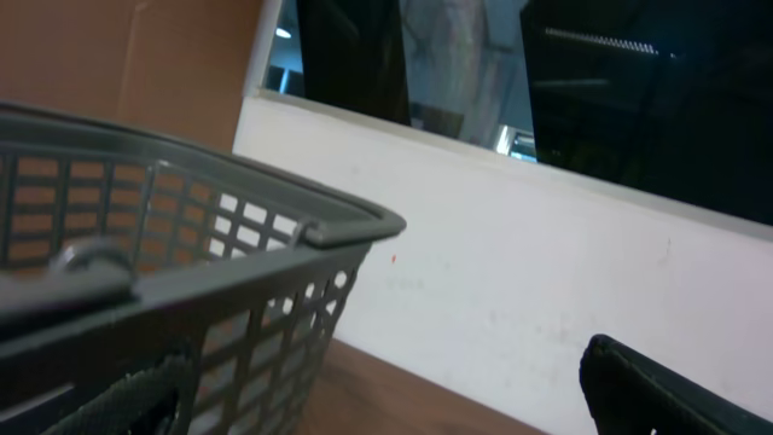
(1) Determine how far the end effector tips are from the grey basket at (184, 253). Answer in a sentence.
Solution: The Euclidean distance from the gripper fingertips to the grey basket is 14.2 inches.
